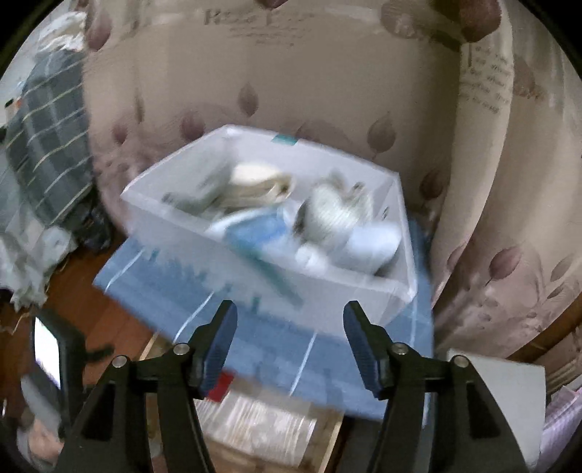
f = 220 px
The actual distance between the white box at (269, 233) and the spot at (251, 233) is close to 16 mm.
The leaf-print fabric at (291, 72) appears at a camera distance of 337 mm.
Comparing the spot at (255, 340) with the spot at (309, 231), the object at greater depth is the spot at (309, 231).
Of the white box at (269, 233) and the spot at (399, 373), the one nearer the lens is the spot at (399, 373).
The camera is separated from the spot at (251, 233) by 195 mm.
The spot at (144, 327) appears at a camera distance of 634 mm.
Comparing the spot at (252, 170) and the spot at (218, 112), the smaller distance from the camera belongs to the spot at (252, 170).
